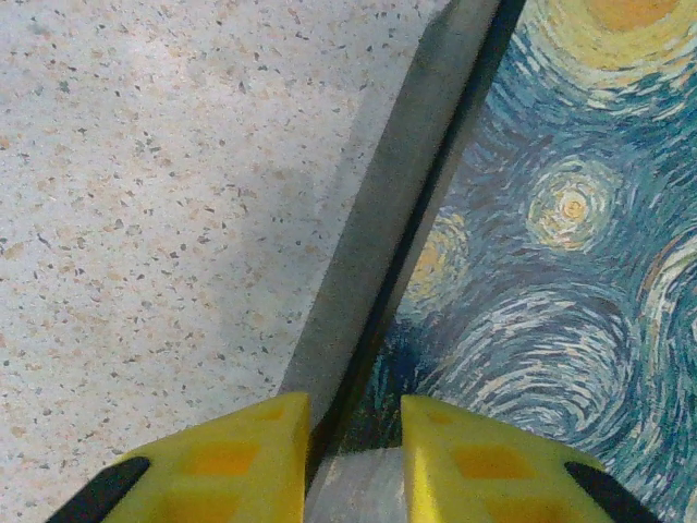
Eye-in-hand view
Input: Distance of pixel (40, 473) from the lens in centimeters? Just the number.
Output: 16.3
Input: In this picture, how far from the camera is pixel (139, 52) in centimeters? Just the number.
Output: 14.7
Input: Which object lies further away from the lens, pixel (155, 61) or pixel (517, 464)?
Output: pixel (155, 61)
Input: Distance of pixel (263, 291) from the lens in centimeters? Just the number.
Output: 16.7
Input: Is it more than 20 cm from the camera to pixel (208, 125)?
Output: nope
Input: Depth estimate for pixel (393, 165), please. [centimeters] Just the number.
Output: 16.8
